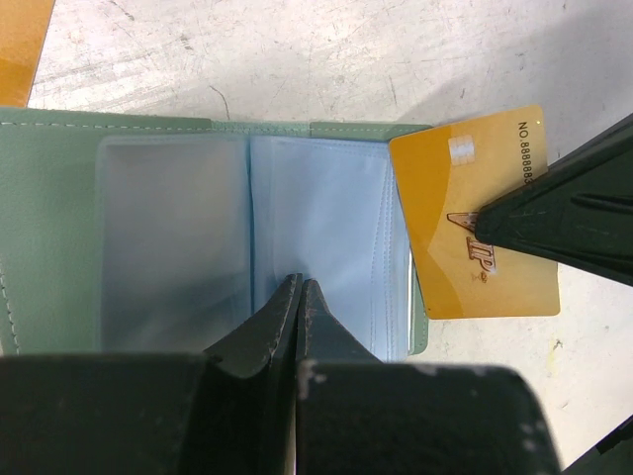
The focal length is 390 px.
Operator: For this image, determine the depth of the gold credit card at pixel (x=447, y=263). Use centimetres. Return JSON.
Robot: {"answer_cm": 16.2}
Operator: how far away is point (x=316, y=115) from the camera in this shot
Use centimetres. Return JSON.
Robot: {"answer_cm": 14.6}
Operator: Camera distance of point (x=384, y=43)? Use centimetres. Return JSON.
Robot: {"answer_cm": 15.0}
